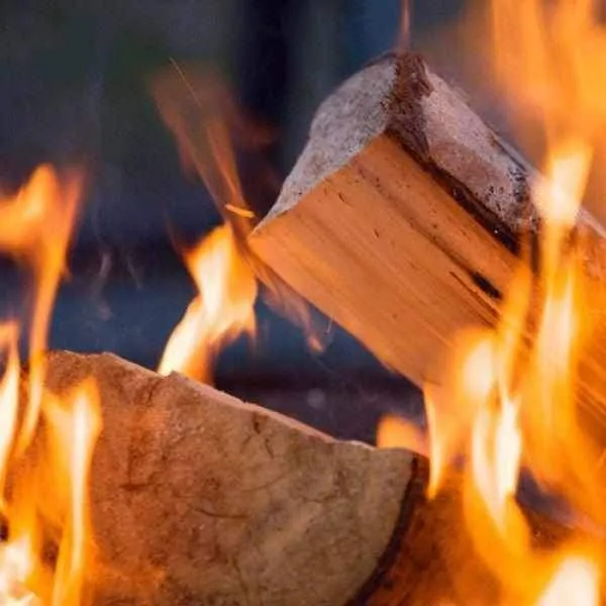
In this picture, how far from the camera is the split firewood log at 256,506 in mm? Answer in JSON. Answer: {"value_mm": 570}
